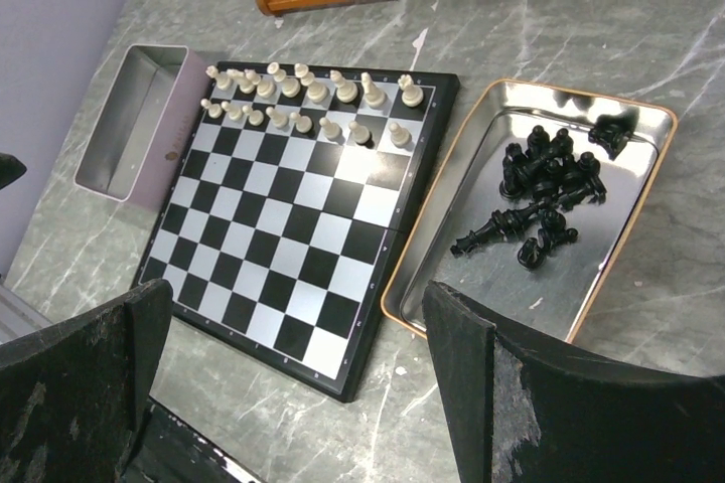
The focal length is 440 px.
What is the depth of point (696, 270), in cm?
27.0
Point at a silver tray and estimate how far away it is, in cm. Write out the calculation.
Pixel: (546, 296)
Opposite edges: (437, 173), (615, 255)
Size in pixels = sqrt((615 - 437)^2 + (255 - 173)^2) = 196 px
True size ≈ 13.0 cm
Distance = focal length * true size / size in pixels = 440 * 13.0 / 196 = 29.2 cm
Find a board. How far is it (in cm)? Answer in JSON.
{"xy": [285, 220], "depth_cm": 40.5}
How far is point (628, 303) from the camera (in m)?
0.282
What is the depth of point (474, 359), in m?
0.103
